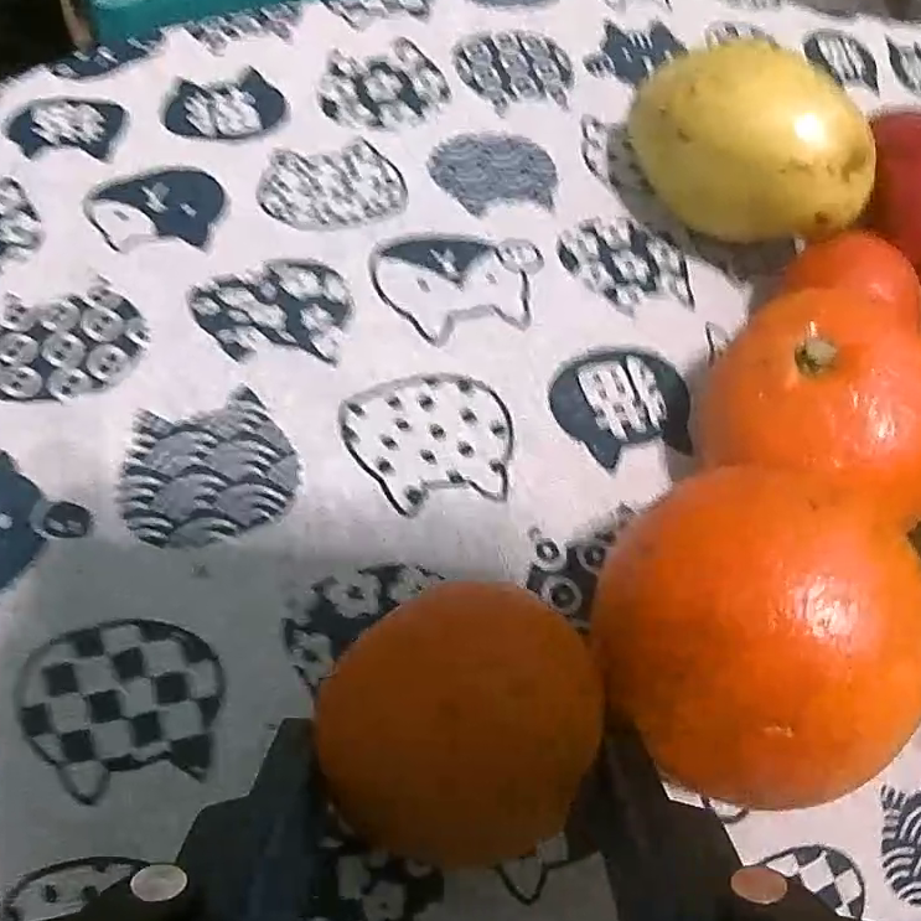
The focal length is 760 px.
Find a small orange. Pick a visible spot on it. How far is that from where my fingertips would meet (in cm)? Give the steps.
Where the fingertips would meet: pixel (450, 741), depth ≈ 13.1 cm
Small orange: pixel (459, 724), depth ≈ 10.0 cm
Ahead = object depth - fingertip depth = 10.0 - 13.1 = -3.1 cm
Right of the fingertips ≈ 0.1 cm
Down from the fingertips ≈ -1.0 cm
Total distance = sqrt(ahead^2 + right^2 + down^2) = sqrt((-3.1)^2 + 0.1^2 + (-1.0)^2) = 3.3 cm
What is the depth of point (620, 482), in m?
0.181
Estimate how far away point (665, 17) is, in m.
0.237
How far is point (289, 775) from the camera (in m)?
0.099
